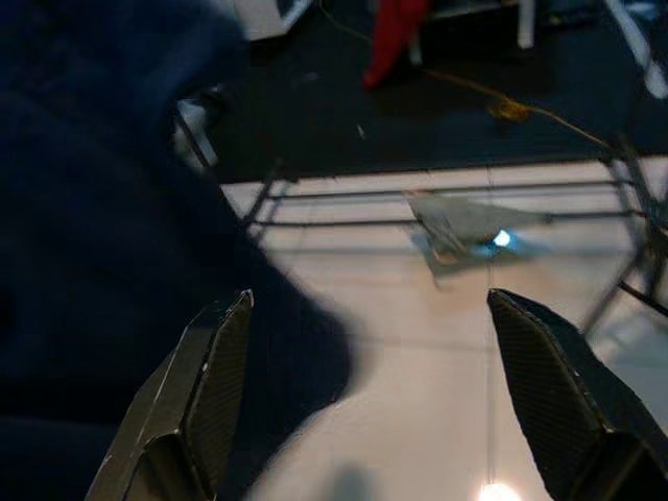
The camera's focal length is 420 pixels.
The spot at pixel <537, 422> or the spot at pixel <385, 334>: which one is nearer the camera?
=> spot at pixel <537, 422>
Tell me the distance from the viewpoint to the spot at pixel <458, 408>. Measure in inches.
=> 31.0
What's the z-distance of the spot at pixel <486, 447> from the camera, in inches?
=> 29.2
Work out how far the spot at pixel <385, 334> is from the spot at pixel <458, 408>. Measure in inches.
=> 8.0
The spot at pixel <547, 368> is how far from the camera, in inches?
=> 3.3
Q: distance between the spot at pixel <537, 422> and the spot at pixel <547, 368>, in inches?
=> 0.5
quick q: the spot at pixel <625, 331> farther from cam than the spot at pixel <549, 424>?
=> Yes
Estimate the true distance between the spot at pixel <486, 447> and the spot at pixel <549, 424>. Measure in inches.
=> 30.1
